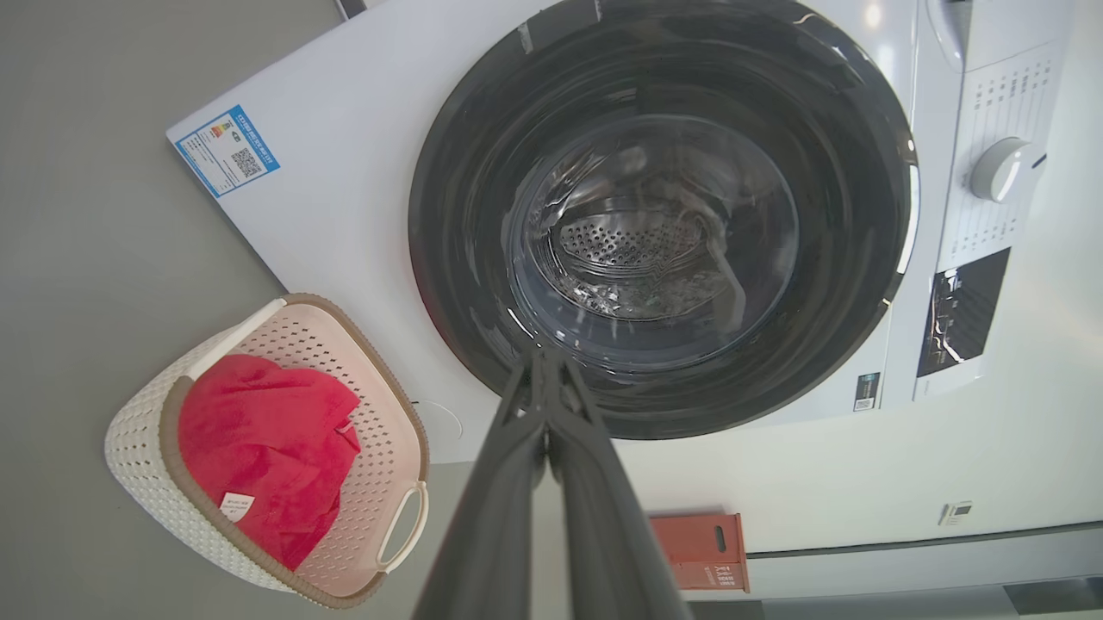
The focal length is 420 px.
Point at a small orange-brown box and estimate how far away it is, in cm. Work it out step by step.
Pixel: (700, 551)
Opposite edges: (697, 513), (701, 590)
Apparent size = √((701 - 697)² + (590 - 513)²) = 77 px
Actual size ≈ 26.7 cm
Depth = focal length · actual size / apparent size = 420 · 26.7 / 77 = 145.6 cm
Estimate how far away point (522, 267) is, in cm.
47.2
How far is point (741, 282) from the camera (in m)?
0.460
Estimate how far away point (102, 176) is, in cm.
38.8
